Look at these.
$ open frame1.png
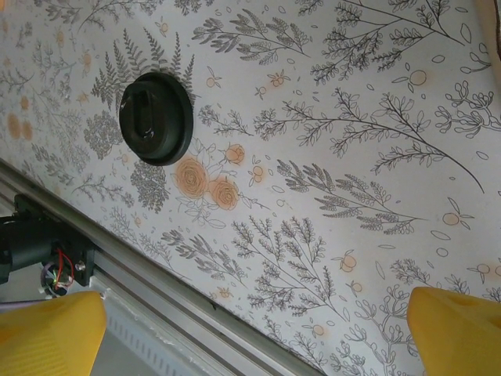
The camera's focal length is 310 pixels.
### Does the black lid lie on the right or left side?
left

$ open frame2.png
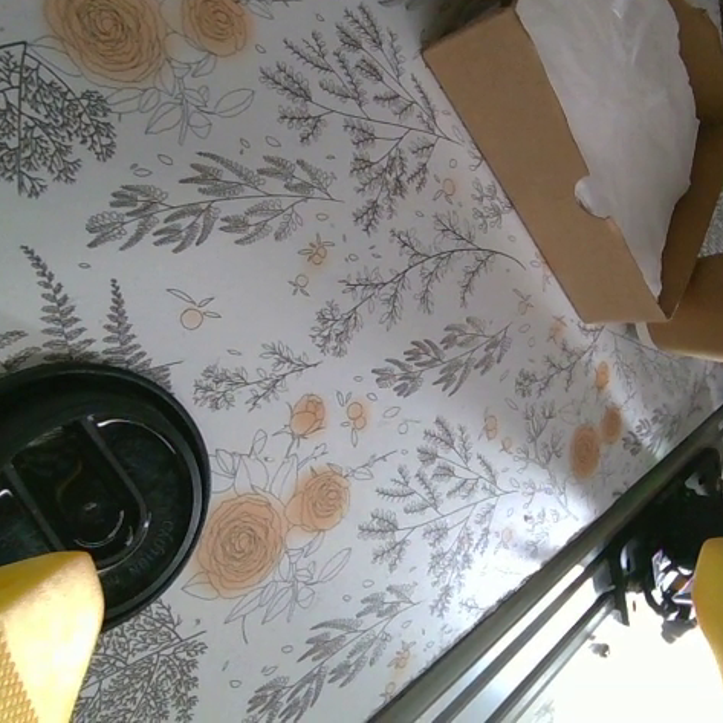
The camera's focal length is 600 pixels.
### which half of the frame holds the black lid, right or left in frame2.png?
left

